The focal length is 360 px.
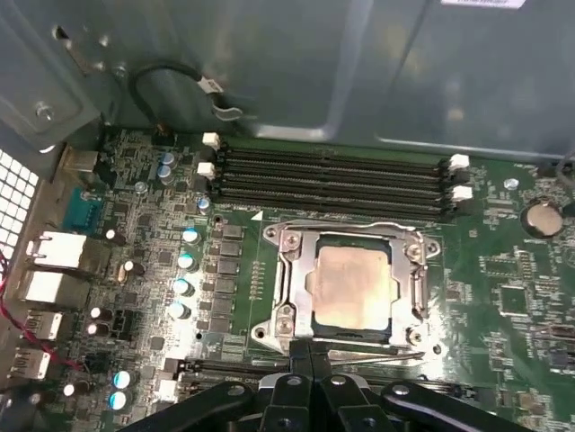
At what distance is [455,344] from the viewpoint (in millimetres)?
189

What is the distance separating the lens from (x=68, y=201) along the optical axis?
197 millimetres

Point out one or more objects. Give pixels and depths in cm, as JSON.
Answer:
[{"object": "cpu cover", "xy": [296, 274], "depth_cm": 19.4}]

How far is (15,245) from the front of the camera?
165 millimetres

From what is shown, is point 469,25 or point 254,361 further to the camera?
point 254,361

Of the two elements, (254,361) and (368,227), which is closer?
(254,361)

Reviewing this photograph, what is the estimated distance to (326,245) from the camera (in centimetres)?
20.1

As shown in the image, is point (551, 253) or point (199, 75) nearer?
point (199, 75)

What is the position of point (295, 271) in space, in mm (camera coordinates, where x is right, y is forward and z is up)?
(5, 195, -28)

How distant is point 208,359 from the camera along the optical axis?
18.4 cm

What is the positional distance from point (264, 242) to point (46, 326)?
117mm

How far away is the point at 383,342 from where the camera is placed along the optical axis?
0.184 m

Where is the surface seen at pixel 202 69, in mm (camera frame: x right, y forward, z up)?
(-42, 182, 77)

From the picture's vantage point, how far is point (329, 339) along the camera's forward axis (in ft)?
0.598

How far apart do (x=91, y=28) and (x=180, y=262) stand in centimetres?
11.7

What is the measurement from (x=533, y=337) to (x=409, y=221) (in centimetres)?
9.0

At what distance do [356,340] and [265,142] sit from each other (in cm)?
12.9

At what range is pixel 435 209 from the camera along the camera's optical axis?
212 millimetres
